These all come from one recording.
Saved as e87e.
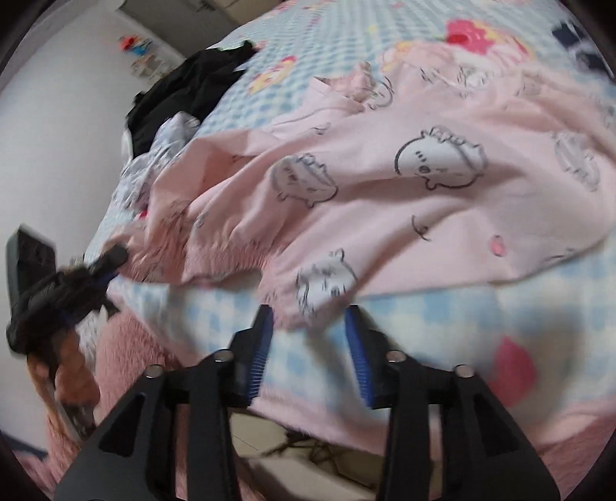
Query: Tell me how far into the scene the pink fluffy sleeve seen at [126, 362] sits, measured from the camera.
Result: 10 inches
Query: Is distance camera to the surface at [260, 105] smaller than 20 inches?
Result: yes
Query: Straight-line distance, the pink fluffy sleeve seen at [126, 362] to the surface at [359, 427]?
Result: 14 inches
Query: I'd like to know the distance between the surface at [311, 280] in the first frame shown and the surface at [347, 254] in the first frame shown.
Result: 1 inch
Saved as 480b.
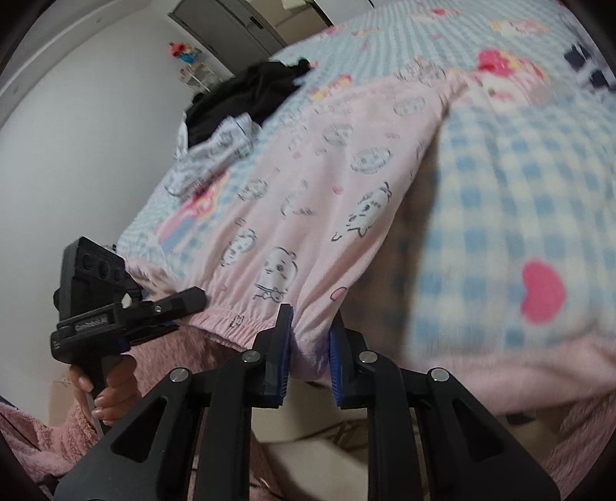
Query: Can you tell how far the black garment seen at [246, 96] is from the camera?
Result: 19 inches
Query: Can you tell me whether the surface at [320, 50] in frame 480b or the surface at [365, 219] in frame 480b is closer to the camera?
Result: the surface at [365, 219] in frame 480b
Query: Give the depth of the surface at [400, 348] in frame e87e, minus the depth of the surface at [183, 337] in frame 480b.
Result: -9 inches
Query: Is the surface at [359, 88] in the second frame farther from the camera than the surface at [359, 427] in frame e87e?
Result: yes
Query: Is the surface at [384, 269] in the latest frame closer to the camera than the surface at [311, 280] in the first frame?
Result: no
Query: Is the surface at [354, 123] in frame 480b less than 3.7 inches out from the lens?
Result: no
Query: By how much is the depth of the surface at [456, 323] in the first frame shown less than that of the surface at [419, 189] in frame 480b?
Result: 3 inches
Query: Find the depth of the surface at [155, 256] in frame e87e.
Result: 7 inches
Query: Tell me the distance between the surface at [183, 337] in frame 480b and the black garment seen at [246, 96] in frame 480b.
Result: 21 inches
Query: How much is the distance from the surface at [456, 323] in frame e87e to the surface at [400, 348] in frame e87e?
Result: 1 inch
